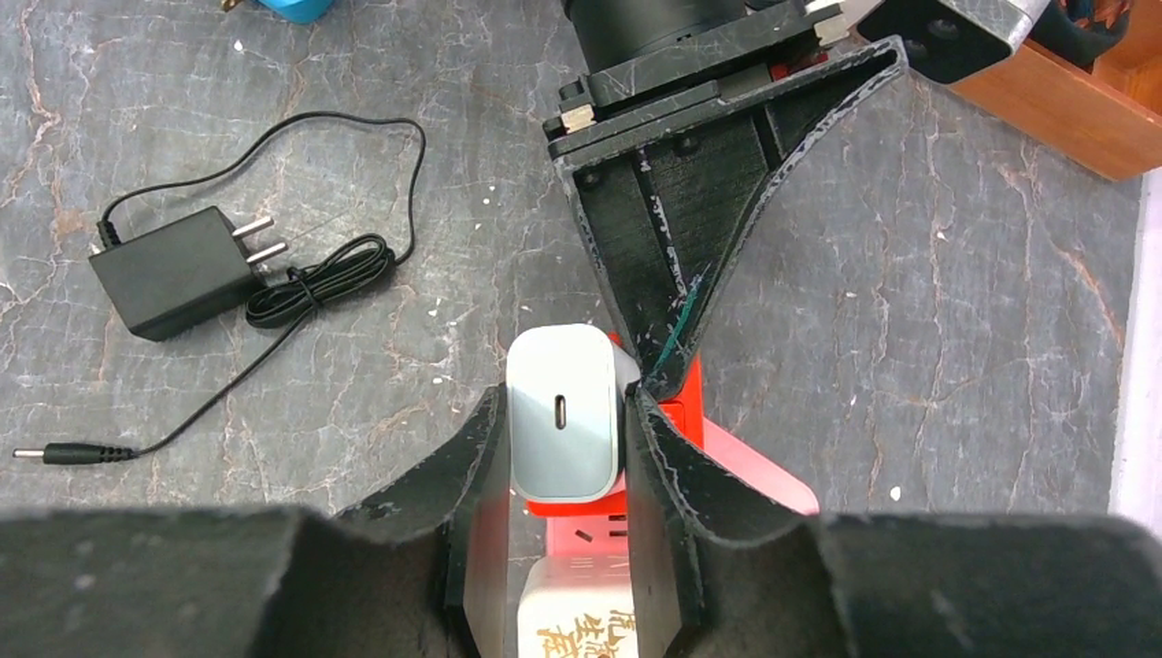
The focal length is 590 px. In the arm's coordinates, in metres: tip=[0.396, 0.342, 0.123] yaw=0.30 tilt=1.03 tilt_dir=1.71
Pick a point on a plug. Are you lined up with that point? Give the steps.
Plug: pixel (176, 274)
Going straight down, the gripper lands at: (571, 397)
Offset right in the image ≈ -0.130 m
Offset up in the image ≈ 0.047 m
Image right, in the arm's axes = (cos(yaw), sin(yaw)) = (cos(0.30), sin(0.30)) = (0.955, 0.296)
Image up, in the arm's axes = (-sin(yaw), cos(yaw)) = (-0.296, 0.955)
Move = offset right × image right + offset up × image up = -0.130 × (0.955, 0.296) + 0.047 × (-0.296, 0.955) = (-0.138, 0.006) m
Goal = tip + move = (0.396, 0.342) + (-0.138, 0.006) = (0.258, 0.348) m
Length of the move = √((-0.138)² + 0.006²) = 0.138 m
Lined up (within 0.02 m)? 0.138 ≥ 0.02, so no
